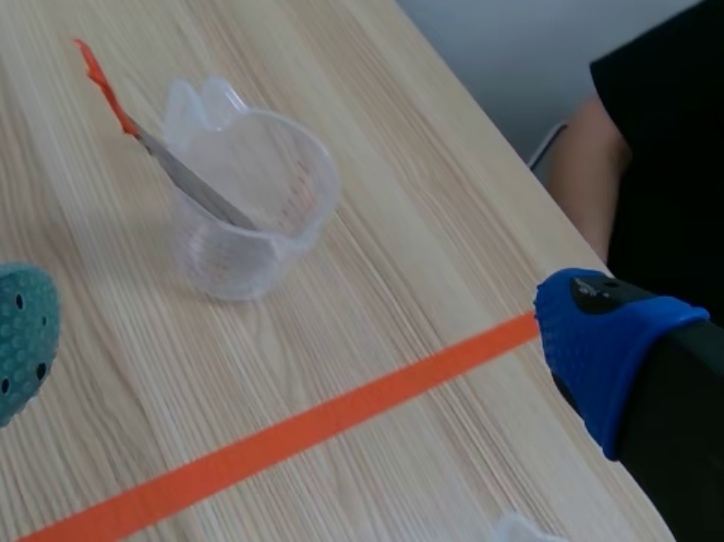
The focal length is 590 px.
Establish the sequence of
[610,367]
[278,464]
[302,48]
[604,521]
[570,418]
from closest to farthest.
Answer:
[610,367] < [278,464] < [604,521] < [570,418] < [302,48]

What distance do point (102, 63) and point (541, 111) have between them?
680mm

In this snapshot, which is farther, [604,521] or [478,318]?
[478,318]

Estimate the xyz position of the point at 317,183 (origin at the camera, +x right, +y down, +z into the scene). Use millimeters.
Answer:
(-26, -51, 345)

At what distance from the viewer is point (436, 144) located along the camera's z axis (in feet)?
1.720

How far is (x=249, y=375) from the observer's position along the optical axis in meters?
0.343

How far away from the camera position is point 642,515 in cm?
38.8

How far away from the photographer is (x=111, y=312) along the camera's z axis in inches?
13.09

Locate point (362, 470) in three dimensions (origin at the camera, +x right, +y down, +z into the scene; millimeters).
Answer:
(0, 115, 336)

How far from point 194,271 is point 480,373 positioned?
202mm

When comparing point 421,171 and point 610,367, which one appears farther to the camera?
point 421,171

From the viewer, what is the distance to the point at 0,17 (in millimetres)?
421

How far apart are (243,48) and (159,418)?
0.330 metres

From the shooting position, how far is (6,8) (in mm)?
428

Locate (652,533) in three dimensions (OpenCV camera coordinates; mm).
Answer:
(191, 173, 383)

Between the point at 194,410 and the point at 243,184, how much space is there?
14.9 cm

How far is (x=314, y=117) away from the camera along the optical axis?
485mm

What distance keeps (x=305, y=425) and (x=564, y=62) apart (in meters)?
0.718

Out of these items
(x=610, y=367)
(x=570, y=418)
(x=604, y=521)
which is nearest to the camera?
(x=610, y=367)

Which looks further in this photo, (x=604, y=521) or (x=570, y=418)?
(x=570, y=418)

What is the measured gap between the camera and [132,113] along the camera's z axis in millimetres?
418

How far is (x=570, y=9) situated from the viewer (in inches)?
31.10

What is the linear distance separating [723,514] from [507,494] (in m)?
0.310
